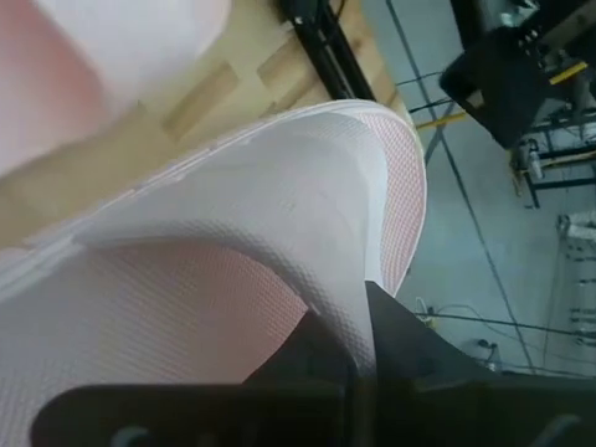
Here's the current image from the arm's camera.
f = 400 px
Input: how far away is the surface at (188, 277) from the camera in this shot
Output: It's about 0.130 meters away.
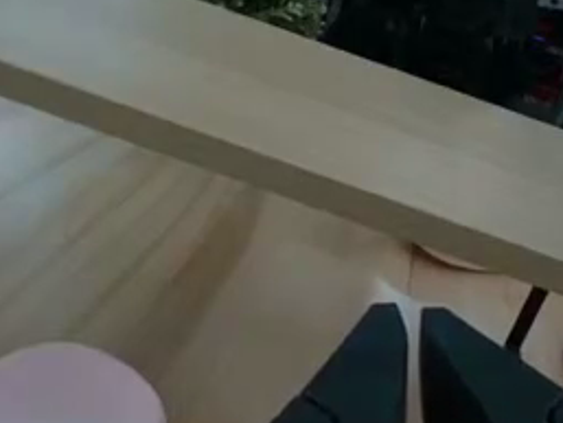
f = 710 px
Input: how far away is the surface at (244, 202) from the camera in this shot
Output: It's about 0.529 meters away.
